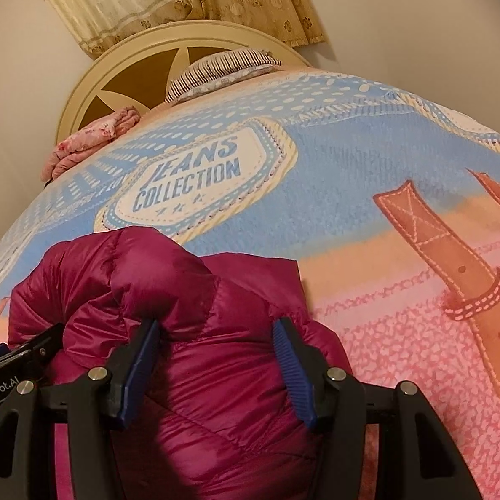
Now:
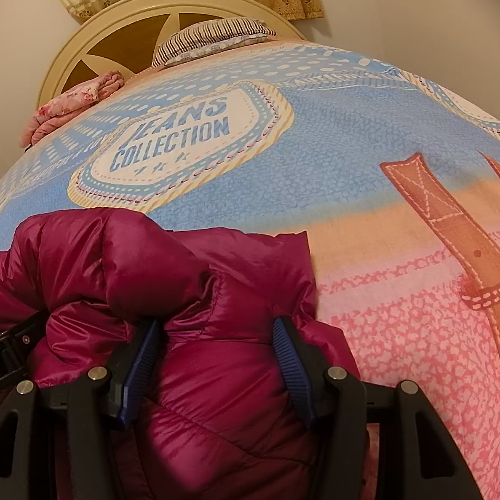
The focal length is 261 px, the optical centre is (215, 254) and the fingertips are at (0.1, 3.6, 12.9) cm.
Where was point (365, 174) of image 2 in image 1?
[359, 207]
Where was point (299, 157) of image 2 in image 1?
[301, 195]
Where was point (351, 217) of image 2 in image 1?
[345, 248]
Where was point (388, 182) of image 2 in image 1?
[380, 213]
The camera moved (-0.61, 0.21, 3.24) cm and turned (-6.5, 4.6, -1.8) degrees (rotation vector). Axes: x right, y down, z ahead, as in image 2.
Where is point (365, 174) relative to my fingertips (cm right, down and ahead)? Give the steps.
Match in image 1: (359, 207)
Lens distortion: too large to triangulate
Depth by eye ~ 17.8 cm
Right of the camera ~ 12.1 cm
Down from the camera ~ -6.5 cm
From the fingertips = (right, down, depth) - fingertips = (12.1, -6.5, 17.8) - (0.1, 3.6, 12.9) = (12.0, -10.1, 4.9) cm
Would closing now pinch that exact spot? no
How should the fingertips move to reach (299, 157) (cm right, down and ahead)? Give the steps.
Match in image 1: (301, 195)
Lens distortion: too large to triangulate
Depth by eye ~ 21.2 cm
Right of the camera ~ 7.4 cm
Down from the camera ~ -8.6 cm
From the fingertips = (right, down, depth) - fingertips = (7.4, -8.6, 21.2) - (0.1, 3.6, 12.9) = (7.3, -12.2, 8.3) cm
Would closing now pinch that exact spot? no
